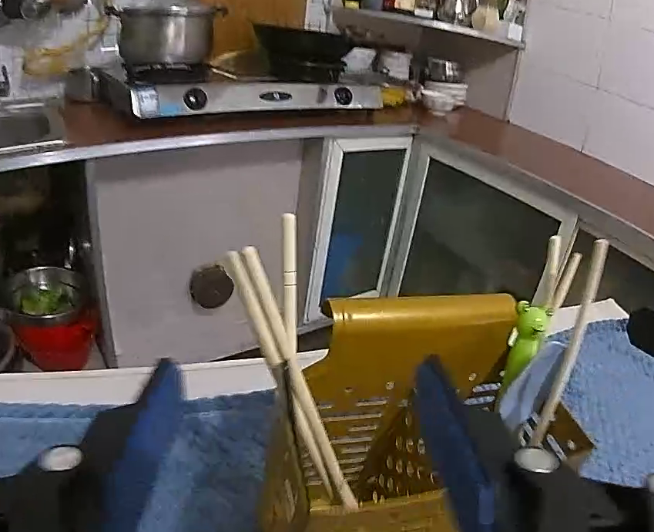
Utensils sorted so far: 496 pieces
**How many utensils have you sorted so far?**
I have sorted 496 pieces so far.

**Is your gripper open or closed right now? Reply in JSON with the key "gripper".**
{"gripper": "open"}

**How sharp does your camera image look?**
Somewhat soft and blurry

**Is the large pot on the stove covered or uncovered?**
Covered with a lid

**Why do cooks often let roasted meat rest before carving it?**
Resting helps the meat hold on to its juices when it is cut.

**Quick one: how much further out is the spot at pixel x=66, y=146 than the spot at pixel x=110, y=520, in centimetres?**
73.9

